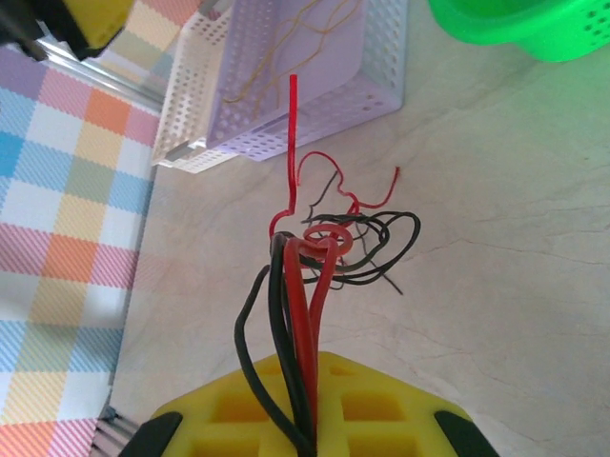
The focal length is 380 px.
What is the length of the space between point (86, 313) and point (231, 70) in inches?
22.79

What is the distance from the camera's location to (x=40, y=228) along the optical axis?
0.733 m

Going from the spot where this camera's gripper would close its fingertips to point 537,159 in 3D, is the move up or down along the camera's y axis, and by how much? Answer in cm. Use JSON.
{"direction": "up", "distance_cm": 8.6}

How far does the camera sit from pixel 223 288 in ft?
1.735

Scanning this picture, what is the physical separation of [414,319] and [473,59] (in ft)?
0.760

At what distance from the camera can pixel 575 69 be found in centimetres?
26.4

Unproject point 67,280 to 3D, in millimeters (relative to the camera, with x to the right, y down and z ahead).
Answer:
(-471, 102, 750)

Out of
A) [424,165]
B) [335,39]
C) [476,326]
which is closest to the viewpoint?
[476,326]

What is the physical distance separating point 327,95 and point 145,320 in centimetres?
55.7

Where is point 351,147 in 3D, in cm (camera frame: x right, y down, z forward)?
(5.6, -9.1, 41.1)

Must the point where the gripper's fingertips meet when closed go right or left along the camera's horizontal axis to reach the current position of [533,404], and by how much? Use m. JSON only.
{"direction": "right", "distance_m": 0.145}

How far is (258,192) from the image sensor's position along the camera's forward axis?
52.4 centimetres

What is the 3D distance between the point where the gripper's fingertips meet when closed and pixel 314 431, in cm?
3.1

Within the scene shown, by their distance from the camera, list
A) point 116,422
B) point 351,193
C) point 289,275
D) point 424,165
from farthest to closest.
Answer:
point 116,422, point 351,193, point 424,165, point 289,275

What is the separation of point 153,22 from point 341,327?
2.242 feet

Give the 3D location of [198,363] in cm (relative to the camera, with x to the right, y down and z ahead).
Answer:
(-14.4, 18.9, 52.7)

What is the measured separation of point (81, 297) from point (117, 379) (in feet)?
0.600

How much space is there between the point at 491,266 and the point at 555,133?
104 mm

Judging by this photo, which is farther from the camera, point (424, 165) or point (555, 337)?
point (424, 165)

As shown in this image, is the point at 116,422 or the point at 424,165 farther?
the point at 116,422

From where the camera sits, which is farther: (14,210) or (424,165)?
(14,210)

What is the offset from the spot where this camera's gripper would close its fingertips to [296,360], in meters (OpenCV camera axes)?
(-0.002, -0.009, -0.019)

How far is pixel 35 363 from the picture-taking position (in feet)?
2.276

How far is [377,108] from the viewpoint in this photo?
371mm

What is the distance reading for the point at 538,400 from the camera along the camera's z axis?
0.231 m

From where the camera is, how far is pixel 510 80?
0.973ft

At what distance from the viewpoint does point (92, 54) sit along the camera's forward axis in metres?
0.307
